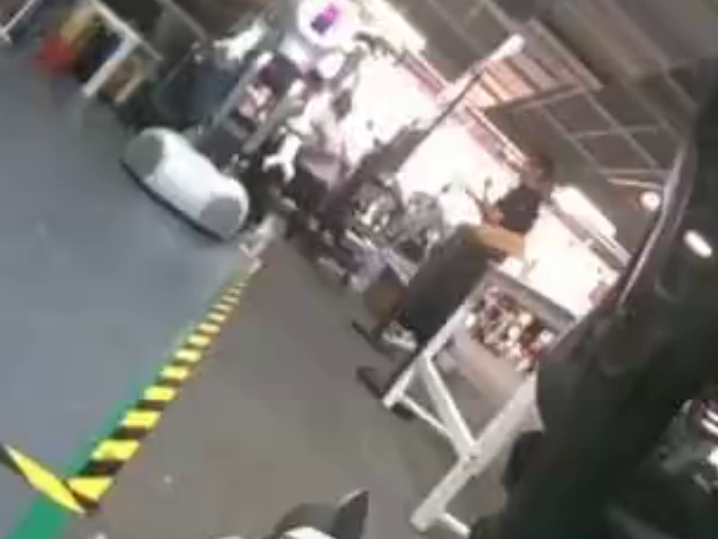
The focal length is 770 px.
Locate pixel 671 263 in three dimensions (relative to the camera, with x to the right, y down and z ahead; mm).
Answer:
(335, -8, 783)

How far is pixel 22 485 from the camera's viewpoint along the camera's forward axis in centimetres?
128.2

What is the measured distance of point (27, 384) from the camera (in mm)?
1596

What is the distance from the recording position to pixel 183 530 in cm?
150.6

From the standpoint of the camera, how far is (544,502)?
0.793 meters

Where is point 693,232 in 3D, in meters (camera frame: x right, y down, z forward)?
(0.362, -0.041, 0.790)

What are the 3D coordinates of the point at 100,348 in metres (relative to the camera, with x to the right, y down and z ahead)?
(-0.617, 0.197, 2.023)

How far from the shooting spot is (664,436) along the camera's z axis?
2.453 feet

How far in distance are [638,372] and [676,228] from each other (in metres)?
0.172

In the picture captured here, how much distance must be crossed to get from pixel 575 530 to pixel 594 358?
0.609 feet

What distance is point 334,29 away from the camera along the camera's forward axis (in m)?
4.494

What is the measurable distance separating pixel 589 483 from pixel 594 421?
0.213ft

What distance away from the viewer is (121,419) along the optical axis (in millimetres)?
1757

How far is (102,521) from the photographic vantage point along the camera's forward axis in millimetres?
1358

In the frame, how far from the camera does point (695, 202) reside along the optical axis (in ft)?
2.662
